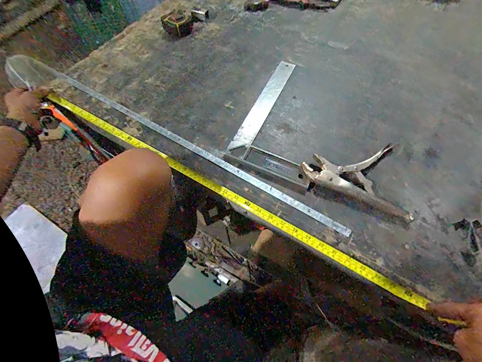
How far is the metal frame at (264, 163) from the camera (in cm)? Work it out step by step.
Edges: (222, 157), (306, 186)
Actual size parallel to the image plane ≈ 18.7 cm
Size in the image = √((306 − 222)² + (186 − 157)²) = 89 px
Focal length ≈ 220 px
Distance = focal length × actual size ÷ size in the image = 220 × 18.7 ÷ 89 = 46.2 cm
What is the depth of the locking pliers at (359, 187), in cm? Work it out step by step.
Edges: (300, 164), (413, 219)
Actual size parallel to the image plane ≈ 25.8 cm
Size in the image = √((413 − 300)² + (219 − 164)²) = 126 px
Distance = focal length × actual size ÷ size in the image = 220 × 25.8 ÷ 126 = 45.0 cm
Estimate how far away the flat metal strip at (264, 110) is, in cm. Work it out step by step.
Edges: (290, 63), (238, 147)
Actual size parallel to the image plane ≈ 24.6 cm
Size in the image = √((290 − 238)² + (147 − 63)²) = 99 px
Distance = focal length × actual size ÷ size in the image = 220 × 24.6 ÷ 99 = 54.7 cm
